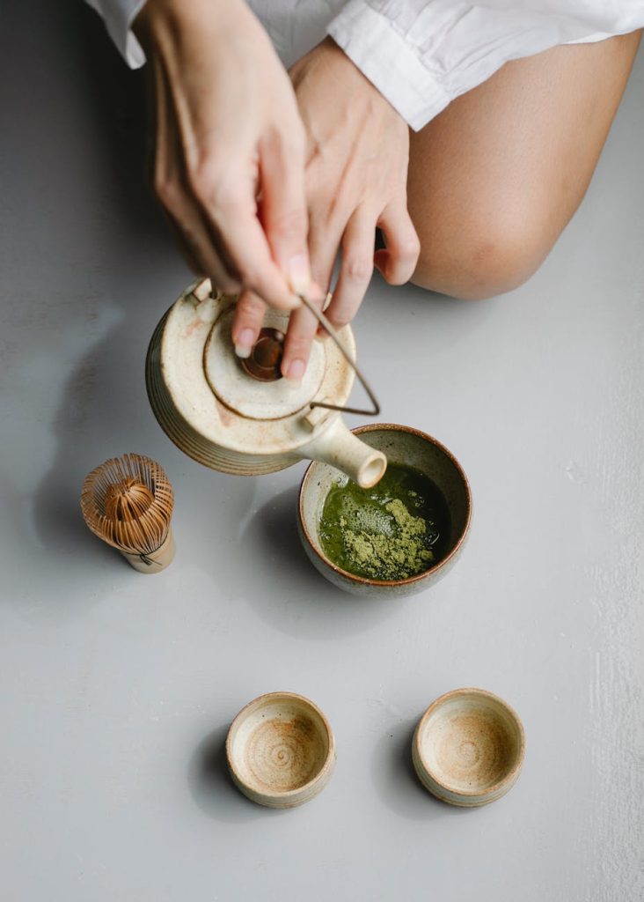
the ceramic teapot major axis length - 17cm
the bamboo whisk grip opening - 6cm
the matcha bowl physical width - 13cm
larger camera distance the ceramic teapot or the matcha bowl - the matcha bowl
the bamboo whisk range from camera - 98cm
